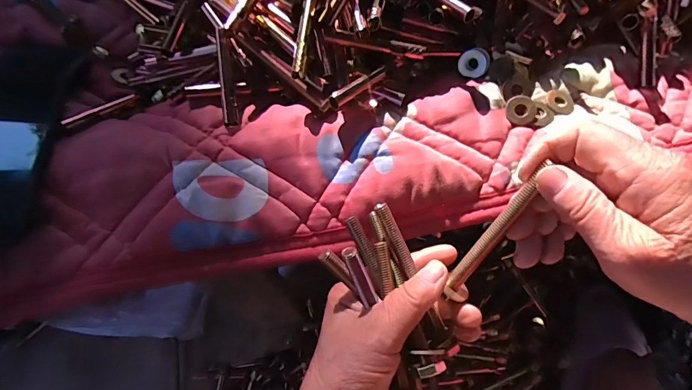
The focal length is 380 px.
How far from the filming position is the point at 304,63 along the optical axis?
0.299 meters

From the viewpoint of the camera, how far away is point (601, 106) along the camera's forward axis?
32.4 centimetres

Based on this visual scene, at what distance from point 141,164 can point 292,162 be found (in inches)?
4.39

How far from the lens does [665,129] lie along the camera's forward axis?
12.30 inches

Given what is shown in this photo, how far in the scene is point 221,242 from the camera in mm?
277

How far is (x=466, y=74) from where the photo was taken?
0.343m

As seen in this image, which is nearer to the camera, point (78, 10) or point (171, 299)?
point (78, 10)

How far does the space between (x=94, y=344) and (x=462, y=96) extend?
70.9cm

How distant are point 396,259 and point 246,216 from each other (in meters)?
0.115

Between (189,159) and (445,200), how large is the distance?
20.2cm

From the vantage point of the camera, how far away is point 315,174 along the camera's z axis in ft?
0.973

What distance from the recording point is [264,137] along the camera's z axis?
29.9 cm

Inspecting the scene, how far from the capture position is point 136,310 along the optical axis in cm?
64.6

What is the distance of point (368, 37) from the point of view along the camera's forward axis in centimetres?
30.7

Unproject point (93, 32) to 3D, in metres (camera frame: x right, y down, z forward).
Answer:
(-0.259, -0.167, 0.390)

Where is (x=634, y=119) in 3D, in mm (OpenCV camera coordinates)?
(239, -63, 314)

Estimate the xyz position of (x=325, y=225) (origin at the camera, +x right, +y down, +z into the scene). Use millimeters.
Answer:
(-16, 24, 295)

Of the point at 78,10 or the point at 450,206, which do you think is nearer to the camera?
the point at 450,206

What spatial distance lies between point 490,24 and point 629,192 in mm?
228

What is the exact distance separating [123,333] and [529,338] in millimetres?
628

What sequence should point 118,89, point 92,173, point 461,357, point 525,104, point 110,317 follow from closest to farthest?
point 92,173 → point 525,104 → point 118,89 → point 461,357 → point 110,317

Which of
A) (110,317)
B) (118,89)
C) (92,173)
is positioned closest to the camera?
(92,173)

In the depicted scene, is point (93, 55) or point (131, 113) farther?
point (93, 55)
